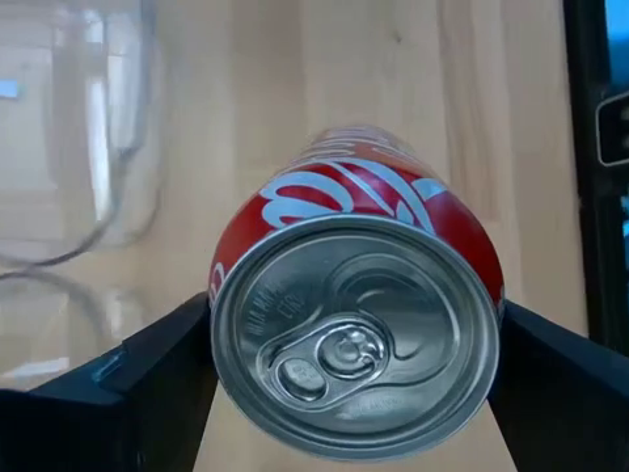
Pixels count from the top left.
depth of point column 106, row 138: 25.8 cm
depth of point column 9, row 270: 24.4 cm
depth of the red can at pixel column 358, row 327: 8.5 cm
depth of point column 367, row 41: 28.6 cm
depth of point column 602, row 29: 30.1 cm
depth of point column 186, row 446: 8.2 cm
